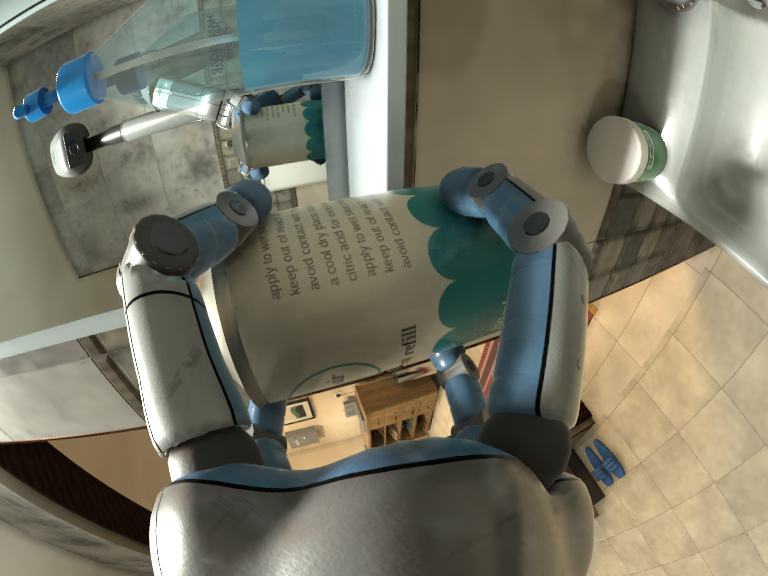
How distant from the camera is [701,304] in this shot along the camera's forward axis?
2.686ft

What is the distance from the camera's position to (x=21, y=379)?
224 mm

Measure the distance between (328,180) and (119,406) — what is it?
36.2cm

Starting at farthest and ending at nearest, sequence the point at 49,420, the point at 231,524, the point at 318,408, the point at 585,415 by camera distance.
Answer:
the point at 318,408 → the point at 585,415 → the point at 49,420 → the point at 231,524

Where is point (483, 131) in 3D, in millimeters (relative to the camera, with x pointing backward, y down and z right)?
(-264, -135, 86)

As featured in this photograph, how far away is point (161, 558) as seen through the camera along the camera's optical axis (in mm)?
27

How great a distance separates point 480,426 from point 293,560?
3.84 inches

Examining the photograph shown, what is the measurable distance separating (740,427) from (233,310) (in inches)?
59.02

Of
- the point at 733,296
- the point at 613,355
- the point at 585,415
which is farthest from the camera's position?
the point at 585,415

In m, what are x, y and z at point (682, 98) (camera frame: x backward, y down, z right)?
(-0.211, -0.194, 0.306)

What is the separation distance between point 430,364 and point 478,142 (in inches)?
124.53

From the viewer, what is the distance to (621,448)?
1244 mm

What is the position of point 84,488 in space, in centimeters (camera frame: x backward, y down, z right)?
(-58.3, 58.2, -86.9)

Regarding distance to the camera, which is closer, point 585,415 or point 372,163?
point 372,163

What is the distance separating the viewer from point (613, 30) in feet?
0.736

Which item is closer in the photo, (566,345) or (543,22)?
(566,345)

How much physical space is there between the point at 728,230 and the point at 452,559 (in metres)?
0.417

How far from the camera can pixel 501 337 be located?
5.7 centimetres

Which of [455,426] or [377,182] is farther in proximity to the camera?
[377,182]

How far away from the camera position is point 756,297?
0.597 m

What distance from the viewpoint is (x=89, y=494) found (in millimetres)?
592

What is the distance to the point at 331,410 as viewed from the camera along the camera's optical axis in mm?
3605

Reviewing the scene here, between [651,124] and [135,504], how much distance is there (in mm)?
1612
